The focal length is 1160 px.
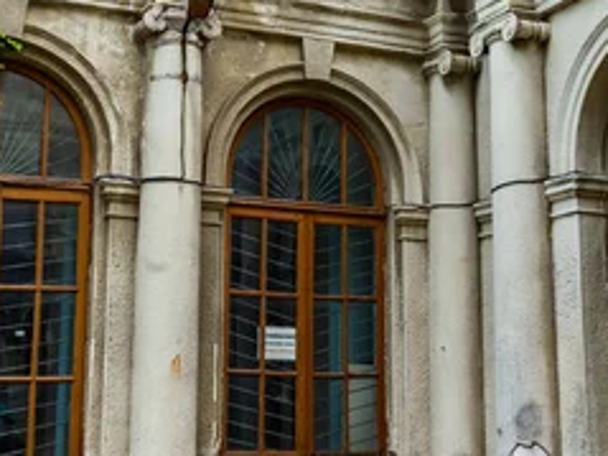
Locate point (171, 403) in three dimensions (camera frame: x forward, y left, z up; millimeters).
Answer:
(8670, 985, -1301)

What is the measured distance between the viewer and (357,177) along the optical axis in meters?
10.3

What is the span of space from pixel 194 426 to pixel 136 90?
106 inches

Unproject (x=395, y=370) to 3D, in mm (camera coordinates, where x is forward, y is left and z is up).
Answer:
(10017, -784, -1218)

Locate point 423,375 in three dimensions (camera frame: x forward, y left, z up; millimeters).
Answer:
(9935, -1016, -1250)

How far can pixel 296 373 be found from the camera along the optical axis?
972cm

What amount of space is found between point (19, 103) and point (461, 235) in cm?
384

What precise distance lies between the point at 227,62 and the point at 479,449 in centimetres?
383

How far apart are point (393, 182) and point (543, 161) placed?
1.59 m

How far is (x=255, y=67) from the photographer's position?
9755mm

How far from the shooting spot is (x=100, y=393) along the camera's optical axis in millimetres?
8895

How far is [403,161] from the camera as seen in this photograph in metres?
10.2

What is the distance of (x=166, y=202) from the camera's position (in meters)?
8.90

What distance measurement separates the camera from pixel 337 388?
9892mm

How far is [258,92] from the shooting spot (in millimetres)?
9765

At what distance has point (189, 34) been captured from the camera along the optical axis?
9.14 m

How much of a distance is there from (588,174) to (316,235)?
243cm

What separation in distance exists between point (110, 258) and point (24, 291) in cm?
70
